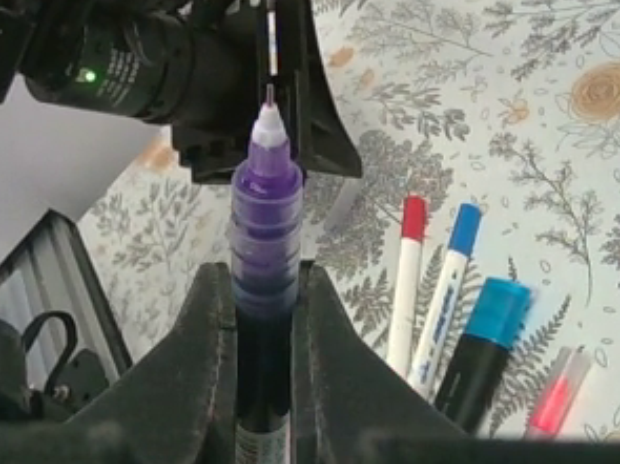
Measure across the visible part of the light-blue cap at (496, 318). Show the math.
Physical span: about 3.2 cm
Opposite edges: (488, 340), (510, 281)
Span in pixels = sqrt((510 - 488)^2 + (340 - 281)^2) = 63 px
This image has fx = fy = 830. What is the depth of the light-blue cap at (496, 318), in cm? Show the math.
Depth = focal length * physical span / span in pixels = 830 * 3.2 / 63 = 42.2 cm
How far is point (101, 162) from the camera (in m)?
0.81
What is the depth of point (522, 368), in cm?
39.5
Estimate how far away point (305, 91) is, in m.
0.46
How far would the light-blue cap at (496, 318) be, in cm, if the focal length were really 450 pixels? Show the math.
Depth = focal length * physical span / span in pixels = 450 * 3.2 / 63 = 22.9 cm
